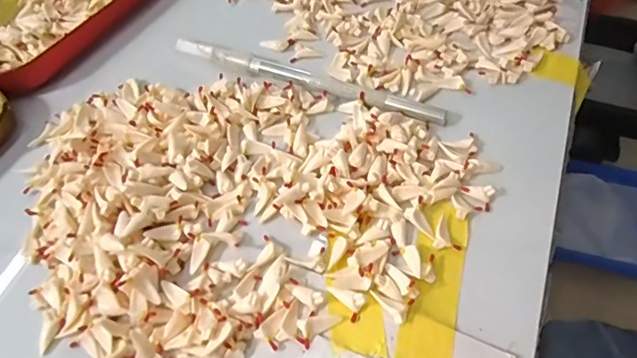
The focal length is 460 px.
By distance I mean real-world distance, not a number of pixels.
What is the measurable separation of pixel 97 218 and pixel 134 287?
0.035 metres

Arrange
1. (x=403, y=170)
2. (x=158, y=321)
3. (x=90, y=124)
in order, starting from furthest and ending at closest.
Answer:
(x=90, y=124)
(x=403, y=170)
(x=158, y=321)

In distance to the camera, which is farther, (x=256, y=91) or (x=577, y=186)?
(x=577, y=186)

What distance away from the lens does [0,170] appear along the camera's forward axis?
217mm

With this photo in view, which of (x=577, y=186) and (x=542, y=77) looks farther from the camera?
(x=577, y=186)

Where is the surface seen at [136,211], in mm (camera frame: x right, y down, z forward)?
(-76, 14, 192)

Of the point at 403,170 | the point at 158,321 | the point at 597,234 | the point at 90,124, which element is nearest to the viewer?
the point at 158,321

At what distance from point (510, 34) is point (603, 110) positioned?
873 mm

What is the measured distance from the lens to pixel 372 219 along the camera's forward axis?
19.4 centimetres

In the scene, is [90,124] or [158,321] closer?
[158,321]

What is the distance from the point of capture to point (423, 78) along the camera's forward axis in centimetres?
23.2

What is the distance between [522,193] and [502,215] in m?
0.015

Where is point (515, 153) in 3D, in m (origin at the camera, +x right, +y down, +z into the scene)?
(0.090, -0.012, 0.210)

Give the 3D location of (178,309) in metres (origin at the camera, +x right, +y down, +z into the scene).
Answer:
(-0.053, 0.049, 0.173)

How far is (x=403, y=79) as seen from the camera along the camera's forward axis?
9.14 inches

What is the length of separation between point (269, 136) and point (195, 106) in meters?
0.043

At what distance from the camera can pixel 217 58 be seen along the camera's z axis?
0.241 m

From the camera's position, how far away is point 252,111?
0.223 meters

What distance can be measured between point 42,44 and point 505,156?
9.93 inches

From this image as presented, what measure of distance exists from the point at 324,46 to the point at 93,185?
0.137m

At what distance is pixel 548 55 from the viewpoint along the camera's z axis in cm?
23.7

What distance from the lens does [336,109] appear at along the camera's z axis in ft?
0.748

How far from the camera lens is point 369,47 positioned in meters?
0.249
